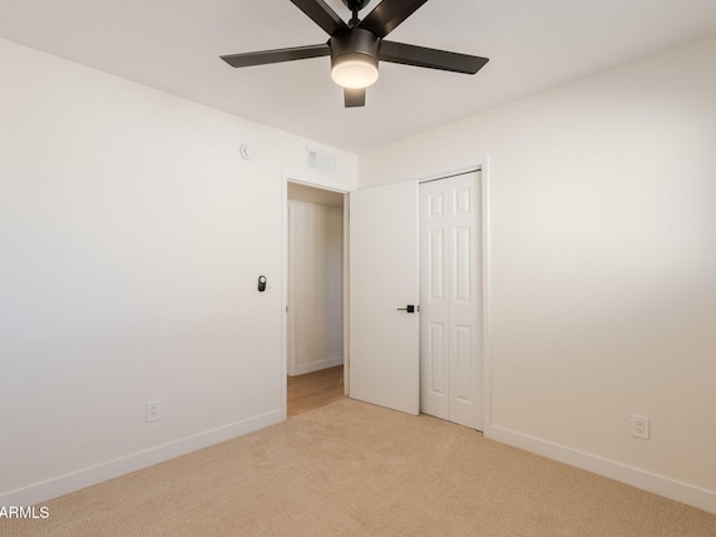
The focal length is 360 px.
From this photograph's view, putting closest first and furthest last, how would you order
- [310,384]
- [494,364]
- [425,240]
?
[494,364], [425,240], [310,384]

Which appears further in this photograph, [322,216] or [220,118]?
[322,216]

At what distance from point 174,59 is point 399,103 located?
1.44 meters

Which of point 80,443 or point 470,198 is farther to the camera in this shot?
point 470,198

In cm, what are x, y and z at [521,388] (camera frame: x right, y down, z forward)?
(116, 85, 256)

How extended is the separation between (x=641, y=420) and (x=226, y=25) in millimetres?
3086

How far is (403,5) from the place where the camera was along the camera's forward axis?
4.18 feet

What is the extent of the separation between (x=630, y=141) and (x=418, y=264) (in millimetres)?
1655

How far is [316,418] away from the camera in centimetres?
309

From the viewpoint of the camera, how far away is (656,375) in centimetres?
203

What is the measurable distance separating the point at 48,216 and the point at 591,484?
3.42 m

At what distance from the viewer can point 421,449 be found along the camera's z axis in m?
2.50

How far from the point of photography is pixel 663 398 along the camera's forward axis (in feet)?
6.56

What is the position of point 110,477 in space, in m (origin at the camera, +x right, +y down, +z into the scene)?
(-1.48, 1.25, 2.18)

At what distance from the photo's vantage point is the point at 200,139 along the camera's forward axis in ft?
8.61

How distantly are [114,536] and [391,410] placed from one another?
83.3 inches

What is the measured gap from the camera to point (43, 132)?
2009mm

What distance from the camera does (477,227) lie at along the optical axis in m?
2.87

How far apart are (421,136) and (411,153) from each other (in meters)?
0.17

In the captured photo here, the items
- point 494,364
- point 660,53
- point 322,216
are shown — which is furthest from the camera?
point 322,216

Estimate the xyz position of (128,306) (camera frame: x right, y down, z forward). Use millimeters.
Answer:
(-1441, 240, 2286)

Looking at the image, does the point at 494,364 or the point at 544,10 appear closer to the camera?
the point at 544,10

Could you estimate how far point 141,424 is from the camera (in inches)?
91.4
